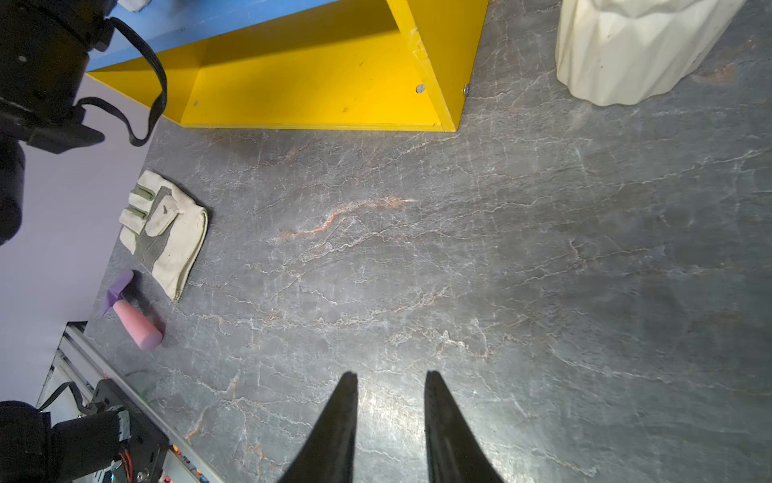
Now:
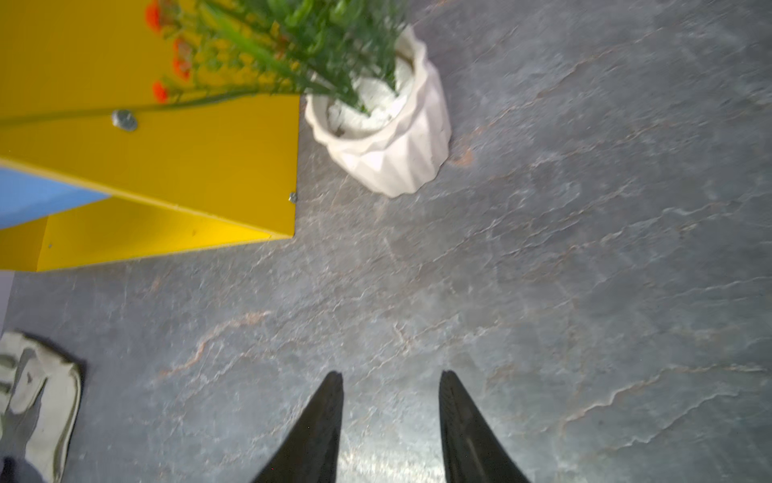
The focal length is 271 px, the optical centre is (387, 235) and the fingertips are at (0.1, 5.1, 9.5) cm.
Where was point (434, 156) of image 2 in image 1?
[696, 58]
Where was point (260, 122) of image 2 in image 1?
out of view
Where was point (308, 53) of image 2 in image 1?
out of view
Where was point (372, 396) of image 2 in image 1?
[525, 304]
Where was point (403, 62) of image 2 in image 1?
out of view
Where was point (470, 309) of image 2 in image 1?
[686, 243]
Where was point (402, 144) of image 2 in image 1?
[701, 11]
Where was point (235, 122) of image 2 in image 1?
out of view
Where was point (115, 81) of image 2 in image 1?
out of view
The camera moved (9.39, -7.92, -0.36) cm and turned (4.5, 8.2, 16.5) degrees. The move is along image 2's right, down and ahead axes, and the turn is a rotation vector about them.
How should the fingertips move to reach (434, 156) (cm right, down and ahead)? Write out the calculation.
Same point in image 1: (696, 58)
Lens distortion: small
Without the rotation = (696, 58) rotated by (-4.5, -8.2, -16.5) degrees = (560, 44)
Disparity in x = 560 − 434 = 126 px
Pixels from centre = 560 − 387 = 173 px
Depth = (focal length × move right − pixels from centre × move ahead) ÷ disparity = (271 × 9.39 − 173 × (-0.36)) ÷ 126 = (2544.69 − (-62.28)) ÷ 126 = 2606.97 ÷ 126 = 20.7 cm
Right of the camera ≈ 3.6 cm
Down from the camera ≈ -5.5 cm
From the fingertips = (right, down, depth) − fingertips = (3.6, -5.5, 20.7) − (0.1, 5.1, 9.5) = (3.5, -10.6, 11.2) cm
Between the fingers? no
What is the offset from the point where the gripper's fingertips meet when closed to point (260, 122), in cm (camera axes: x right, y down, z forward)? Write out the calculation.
Same point in image 1: out of view, so can't triangulate
Depth by eye ≈ 23.6 cm
Right of the camera ≈ -11.1 cm
Down from the camera ≈ -9.1 cm
From the fingertips = (right, down, depth) − fingertips = (-11.1, -9.1, 23.6) − (0.1, 5.1, 9.5) = (-11.2, -14.2, 14.1) cm
Between the fingers? no
